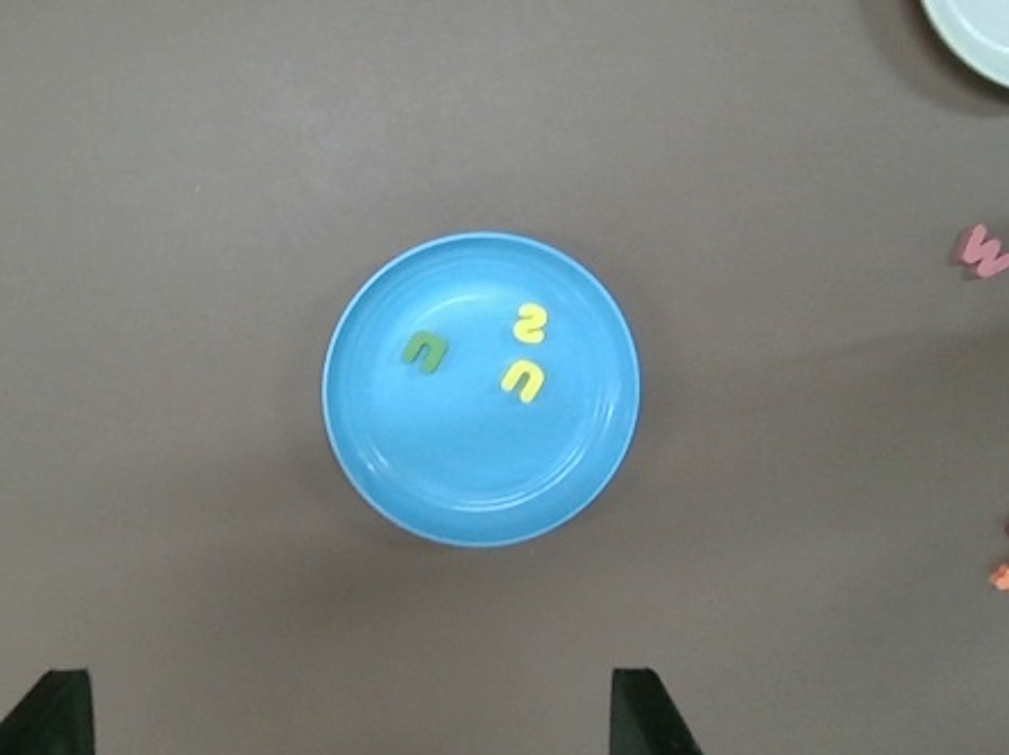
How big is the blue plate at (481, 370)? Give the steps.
Physical span ~ 19.9 cm
Edge pixels: (323, 389), (640, 389)
Span in the image = 640 - 323 = 317 px
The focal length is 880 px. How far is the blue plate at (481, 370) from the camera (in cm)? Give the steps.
Distance from the camera = focal length * physical span / span in the image = 880 * 19.9 / 317 = 55.2 cm
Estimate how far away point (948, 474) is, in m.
0.589
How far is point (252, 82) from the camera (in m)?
0.544
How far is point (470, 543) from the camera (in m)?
0.561
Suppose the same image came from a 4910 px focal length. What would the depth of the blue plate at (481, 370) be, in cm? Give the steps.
Distance from the camera = focal length * physical span / span in the image = 4910 * 19.9 / 317 = 308.2 cm
